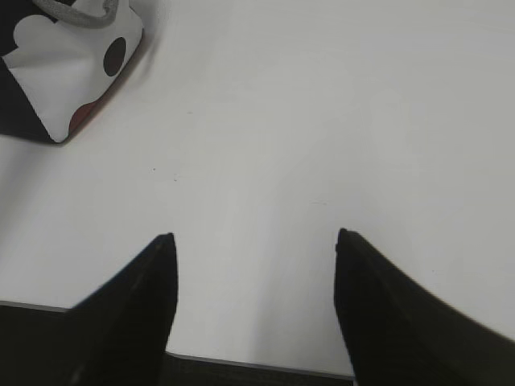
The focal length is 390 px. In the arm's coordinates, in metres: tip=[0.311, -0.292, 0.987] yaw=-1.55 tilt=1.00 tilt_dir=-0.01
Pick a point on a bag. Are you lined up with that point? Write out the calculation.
Bag: pixel (65, 48)
Going straight down, the gripper lands at: (238, 367)
Offset right in the image ≈ -0.178 m
Offset up in the image ≈ 0.284 m
Image right, in the arm's axes = (cos(yaw), sin(yaw)) = (cos(-1.55), sin(-1.55)) = (0.021, -1.000)
Image up, in the arm's axes = (-sin(yaw), cos(yaw)) = (1.000, 0.021)
Move = offset right × image right + offset up × image up = -0.178 × (0.021, -1.000) + 0.284 × (1.000, 0.021) = (0.280, 0.184) m
New position = tip + move = (0.311, -0.292) + (0.280, 0.184) = (0.591, -0.108) m
Distance to move = √(0.280² + 0.184²) = 0.335 m
Lined up (within 0.02 m)? 0.335 ≥ 0.02, so no
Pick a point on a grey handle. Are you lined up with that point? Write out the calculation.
Grey handle: pixel (79, 16)
Going straight down, the gripper lands at: (238, 367)
Offset right in the image ≈ -0.155 m
Offset up in the image ≈ 0.289 m
Image right, in the arm's axes = (cos(yaw), sin(yaw)) = (cos(-1.55), sin(-1.55)) = (0.021, -1.000)
Image up, in the arm's axes = (-sin(yaw), cos(yaw)) = (1.000, 0.021)
Move = offset right × image right + offset up × image up = -0.155 × (0.021, -1.000) + 0.289 × (1.000, 0.021) = (0.286, 0.161) m
New position = tip + move = (0.311, -0.292) + (0.286, 0.161) = (0.597, -0.131) m
Distance to move = √(0.286² + 0.161²) = 0.328 m
Lined up (within 0.02 m)? 0.328 ≥ 0.02, so no
